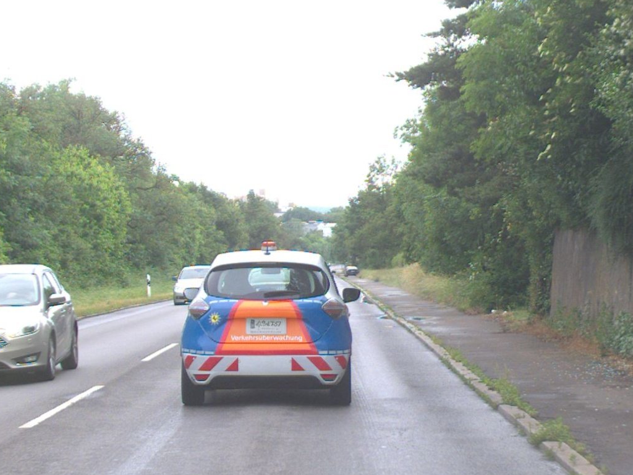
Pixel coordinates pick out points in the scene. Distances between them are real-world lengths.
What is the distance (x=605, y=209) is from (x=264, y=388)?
11.9 meters

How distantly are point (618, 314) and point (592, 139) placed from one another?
2421mm

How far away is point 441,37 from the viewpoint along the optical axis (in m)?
48.6

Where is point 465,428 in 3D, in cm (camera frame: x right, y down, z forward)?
(130, 165, 1838)

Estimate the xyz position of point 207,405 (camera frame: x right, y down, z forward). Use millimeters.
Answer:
(-1037, 1585, 20140)

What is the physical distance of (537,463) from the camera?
15.3m

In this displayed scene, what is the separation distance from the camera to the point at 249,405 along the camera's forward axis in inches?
818

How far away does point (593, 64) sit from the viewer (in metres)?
28.6

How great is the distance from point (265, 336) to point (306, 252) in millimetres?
1272

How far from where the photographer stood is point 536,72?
3065 cm

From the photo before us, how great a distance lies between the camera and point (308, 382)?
20.0 metres

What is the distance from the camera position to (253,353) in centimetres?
2005

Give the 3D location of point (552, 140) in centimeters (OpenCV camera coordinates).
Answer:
(341, -139, 3064)

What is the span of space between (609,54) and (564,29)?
3.45m

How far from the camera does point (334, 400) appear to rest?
2177 centimetres

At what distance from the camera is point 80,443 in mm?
16688
